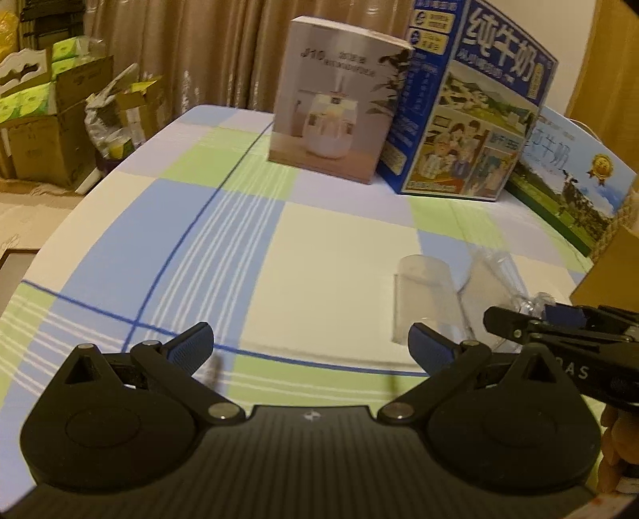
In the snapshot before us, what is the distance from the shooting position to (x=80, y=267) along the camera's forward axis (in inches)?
7.44

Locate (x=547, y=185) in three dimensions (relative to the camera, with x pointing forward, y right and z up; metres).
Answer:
(0.433, 0.456, 0.130)

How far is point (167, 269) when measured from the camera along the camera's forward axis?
0.692ft

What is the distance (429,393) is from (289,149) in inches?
13.11

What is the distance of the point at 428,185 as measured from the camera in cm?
37.3

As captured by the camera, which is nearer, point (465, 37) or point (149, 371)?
point (149, 371)

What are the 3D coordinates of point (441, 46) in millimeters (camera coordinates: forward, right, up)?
(249, 144, 229)

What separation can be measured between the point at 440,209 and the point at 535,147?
0.30 meters

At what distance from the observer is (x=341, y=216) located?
30.8 cm

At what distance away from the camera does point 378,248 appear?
0.28 metres

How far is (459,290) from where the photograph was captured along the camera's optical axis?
260 mm

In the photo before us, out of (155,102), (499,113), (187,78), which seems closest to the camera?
(499,113)

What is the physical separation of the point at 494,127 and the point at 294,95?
0.897 ft

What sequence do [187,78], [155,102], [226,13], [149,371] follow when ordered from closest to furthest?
[149,371], [155,102], [226,13], [187,78]

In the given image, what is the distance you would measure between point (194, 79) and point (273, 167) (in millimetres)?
1195

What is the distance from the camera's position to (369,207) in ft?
1.09

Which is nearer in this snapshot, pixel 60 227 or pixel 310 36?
pixel 60 227

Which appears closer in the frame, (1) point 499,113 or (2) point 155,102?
(1) point 499,113

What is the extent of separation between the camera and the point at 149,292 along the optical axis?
19.3 cm

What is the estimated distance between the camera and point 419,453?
0.150 ft

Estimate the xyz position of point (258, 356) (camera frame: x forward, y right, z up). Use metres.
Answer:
(0.178, -0.033, -0.065)

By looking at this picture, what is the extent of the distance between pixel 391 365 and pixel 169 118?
1.06 metres
